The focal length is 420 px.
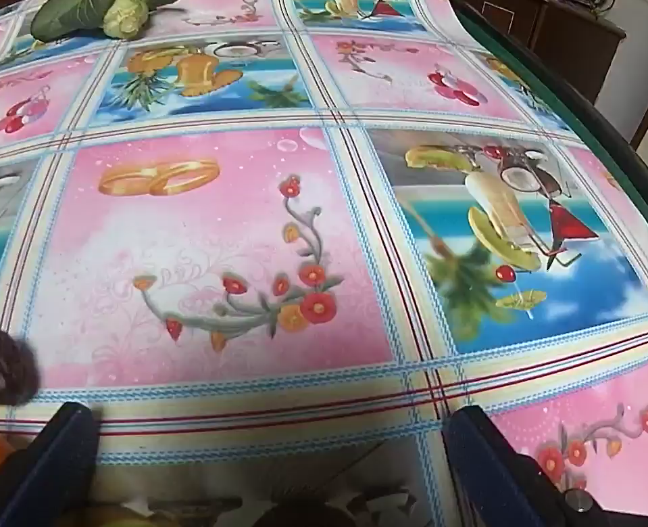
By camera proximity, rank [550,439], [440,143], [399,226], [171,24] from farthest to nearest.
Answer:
[171,24], [440,143], [399,226], [550,439]

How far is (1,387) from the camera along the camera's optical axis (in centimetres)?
9.1

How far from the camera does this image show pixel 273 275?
0.142 metres

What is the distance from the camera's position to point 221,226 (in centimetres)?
15.4

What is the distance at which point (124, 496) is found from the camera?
0.089 metres

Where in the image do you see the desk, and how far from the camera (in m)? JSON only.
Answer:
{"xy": [248, 251], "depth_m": 0.147}

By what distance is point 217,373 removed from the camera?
0.117 meters

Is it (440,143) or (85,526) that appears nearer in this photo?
(85,526)

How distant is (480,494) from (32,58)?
0.419m

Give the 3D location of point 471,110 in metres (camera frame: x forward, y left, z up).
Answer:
(0.243, -0.096, 0.098)

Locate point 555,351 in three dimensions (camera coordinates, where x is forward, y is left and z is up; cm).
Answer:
(13.5, -8.7, -3.0)

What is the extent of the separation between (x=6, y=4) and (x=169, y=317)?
130.1cm

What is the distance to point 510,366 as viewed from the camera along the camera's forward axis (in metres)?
0.129

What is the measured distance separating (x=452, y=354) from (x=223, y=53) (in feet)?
0.815

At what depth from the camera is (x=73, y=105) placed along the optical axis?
20.8 cm

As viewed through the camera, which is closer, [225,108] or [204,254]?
[204,254]

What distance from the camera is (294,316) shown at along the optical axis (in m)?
0.132

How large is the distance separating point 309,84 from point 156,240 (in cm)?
14.6
